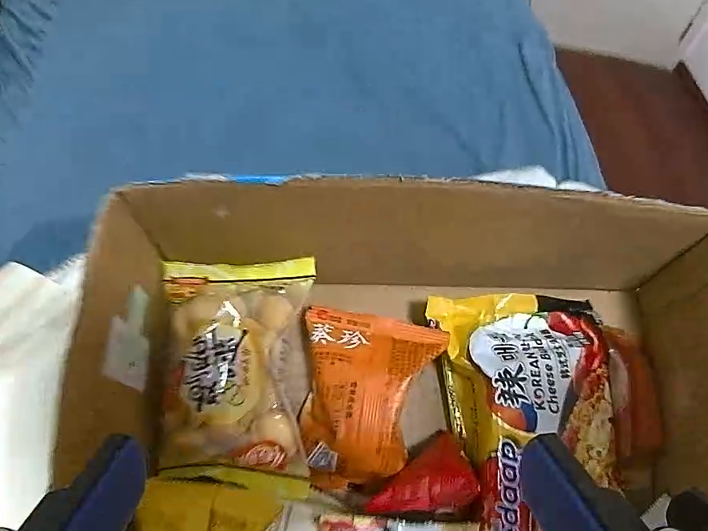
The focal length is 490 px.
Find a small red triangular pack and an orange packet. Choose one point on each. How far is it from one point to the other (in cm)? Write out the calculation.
Small red triangular pack: pixel (427, 478), depth ~ 23.2 cm
Orange packet: pixel (359, 386), depth ~ 24.8 cm
Gap in the image plane ~ 5.7 cm
Depth gap = 24.8 - 23.2 = 1.6 cm
Straight-line distance = sqrt(gap in the image plane**2 + depth gap**2) = sqrt(5.7**2 + 1.6**2) = 5.9 cm
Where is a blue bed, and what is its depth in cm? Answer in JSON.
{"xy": [264, 59], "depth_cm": 82.0}
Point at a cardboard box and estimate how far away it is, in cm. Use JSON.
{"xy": [407, 227], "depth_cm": 23.6}
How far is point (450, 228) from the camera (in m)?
0.237
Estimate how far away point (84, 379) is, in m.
0.194
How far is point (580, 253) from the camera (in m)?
0.253
